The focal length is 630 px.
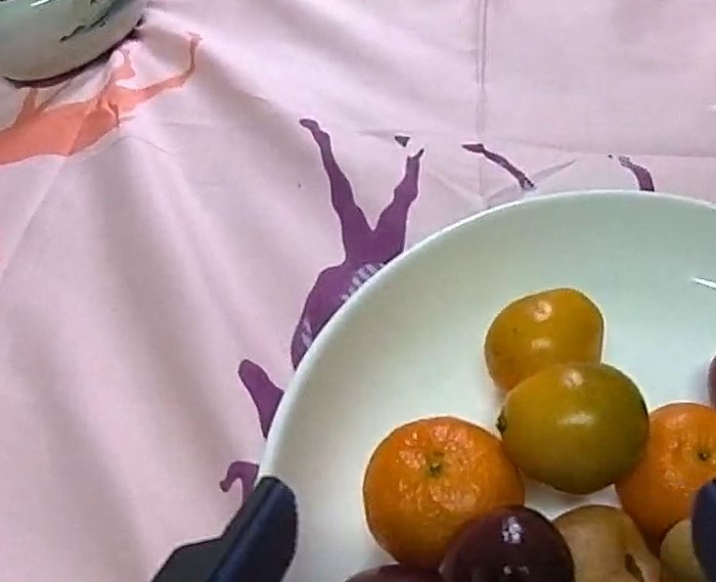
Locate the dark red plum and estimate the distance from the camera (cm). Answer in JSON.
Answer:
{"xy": [508, 569], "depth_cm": 13.1}

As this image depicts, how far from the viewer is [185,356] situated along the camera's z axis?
241mm

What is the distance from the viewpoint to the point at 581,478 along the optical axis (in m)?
0.156

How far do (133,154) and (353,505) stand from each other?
0.229m

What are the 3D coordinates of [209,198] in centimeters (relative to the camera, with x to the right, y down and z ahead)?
(-7.4, -4.5, 30.4)

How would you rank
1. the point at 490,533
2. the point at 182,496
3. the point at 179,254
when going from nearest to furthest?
1. the point at 490,533
2. the point at 182,496
3. the point at 179,254

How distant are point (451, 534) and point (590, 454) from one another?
4.3 cm

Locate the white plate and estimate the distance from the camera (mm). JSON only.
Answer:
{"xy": [698, 252], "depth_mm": 225}

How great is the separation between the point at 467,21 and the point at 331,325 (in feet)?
0.903

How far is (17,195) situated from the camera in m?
0.328

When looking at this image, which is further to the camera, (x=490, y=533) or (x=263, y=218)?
(x=263, y=218)

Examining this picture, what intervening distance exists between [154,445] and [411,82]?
244 mm

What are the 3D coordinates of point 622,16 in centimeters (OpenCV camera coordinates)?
(17.7, -19.7, 38.5)

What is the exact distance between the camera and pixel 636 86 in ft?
1.098

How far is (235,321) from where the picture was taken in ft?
0.817

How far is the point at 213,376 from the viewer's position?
23.2cm

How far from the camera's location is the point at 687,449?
0.158 metres

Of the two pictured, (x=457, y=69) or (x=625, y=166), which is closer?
(x=625, y=166)

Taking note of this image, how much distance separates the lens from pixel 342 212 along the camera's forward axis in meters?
0.285
